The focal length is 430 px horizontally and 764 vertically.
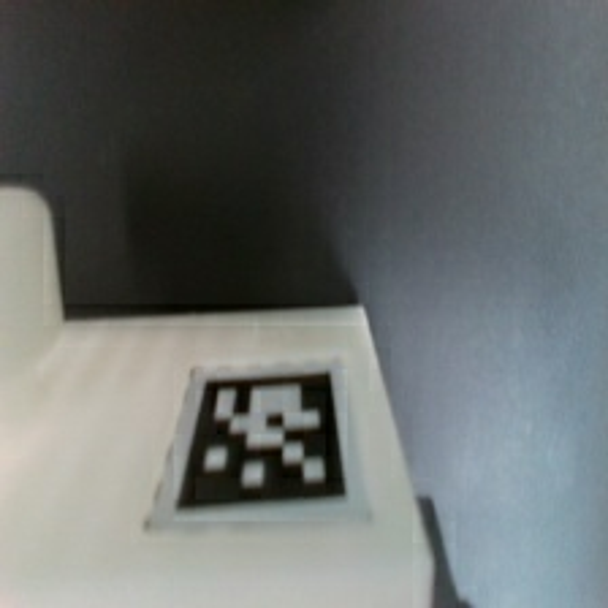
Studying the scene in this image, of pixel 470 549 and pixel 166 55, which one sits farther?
pixel 470 549

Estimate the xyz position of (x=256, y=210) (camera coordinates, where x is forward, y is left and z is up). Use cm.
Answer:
(8.0, 1.0, 0.9)

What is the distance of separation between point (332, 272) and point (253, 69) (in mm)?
26

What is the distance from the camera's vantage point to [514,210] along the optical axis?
82 mm

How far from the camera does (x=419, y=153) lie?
0.08 meters

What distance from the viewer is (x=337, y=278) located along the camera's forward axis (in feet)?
0.27

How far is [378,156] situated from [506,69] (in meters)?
0.02

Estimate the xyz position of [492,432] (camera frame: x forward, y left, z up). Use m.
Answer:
(0.091, -0.039, -0.016)

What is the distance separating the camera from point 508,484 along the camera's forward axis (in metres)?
0.09

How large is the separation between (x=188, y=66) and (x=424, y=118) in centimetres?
4.2

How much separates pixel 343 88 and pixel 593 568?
0.277ft

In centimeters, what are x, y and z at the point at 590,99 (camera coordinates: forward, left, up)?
(7.9, -5.2, 2.1)

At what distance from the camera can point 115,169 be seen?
78mm

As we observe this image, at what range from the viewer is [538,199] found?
8.2 centimetres

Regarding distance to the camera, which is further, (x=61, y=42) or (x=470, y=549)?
(x=470, y=549)

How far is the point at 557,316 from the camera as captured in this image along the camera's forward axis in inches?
3.41

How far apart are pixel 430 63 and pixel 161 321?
0.06 meters

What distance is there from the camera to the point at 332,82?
7.7 cm

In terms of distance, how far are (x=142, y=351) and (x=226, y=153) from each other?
25 mm

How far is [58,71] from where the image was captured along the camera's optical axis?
74 mm
